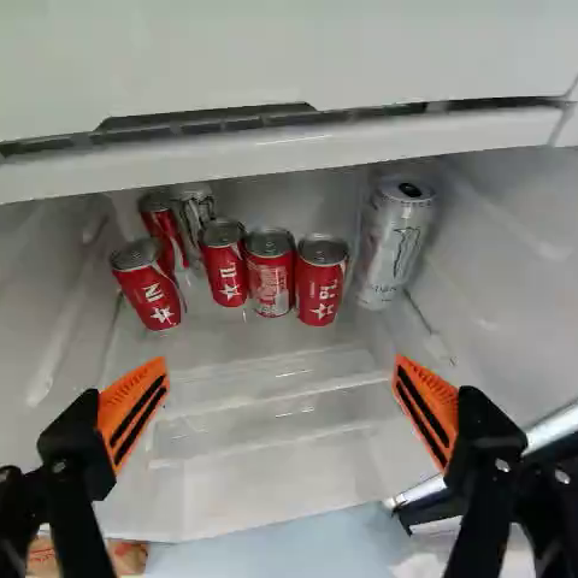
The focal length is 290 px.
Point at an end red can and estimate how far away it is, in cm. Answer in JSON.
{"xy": [149, 288], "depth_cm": 31.0}
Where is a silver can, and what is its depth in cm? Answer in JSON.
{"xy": [399, 213], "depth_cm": 27.4}
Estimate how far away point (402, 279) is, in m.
0.336
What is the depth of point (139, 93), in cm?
10.2
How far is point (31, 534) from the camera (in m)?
0.104
